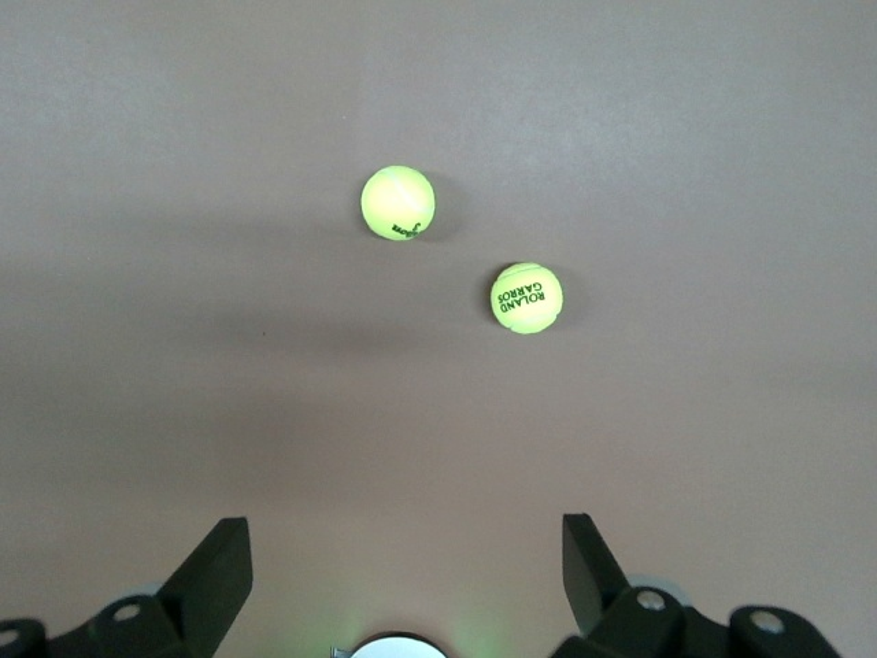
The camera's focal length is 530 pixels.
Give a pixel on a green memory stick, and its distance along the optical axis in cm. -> I can't find the green memory stick in this picture.
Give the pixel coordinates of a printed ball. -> (x=525, y=298)
